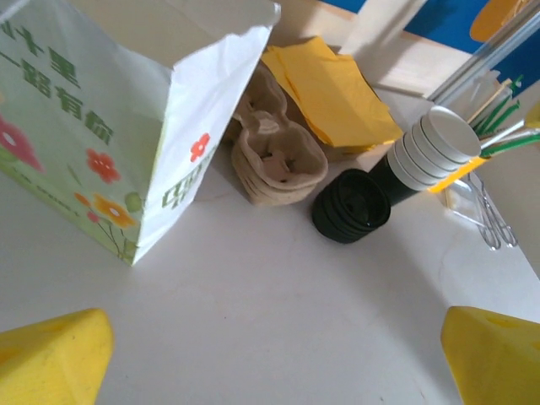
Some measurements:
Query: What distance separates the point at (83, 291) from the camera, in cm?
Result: 32.0cm
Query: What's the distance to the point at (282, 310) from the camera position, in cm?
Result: 39.9cm
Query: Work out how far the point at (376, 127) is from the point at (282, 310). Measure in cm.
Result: 36.5cm
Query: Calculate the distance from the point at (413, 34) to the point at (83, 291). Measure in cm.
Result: 75.9cm
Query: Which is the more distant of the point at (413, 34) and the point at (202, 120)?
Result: The point at (413, 34)
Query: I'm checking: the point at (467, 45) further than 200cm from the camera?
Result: No
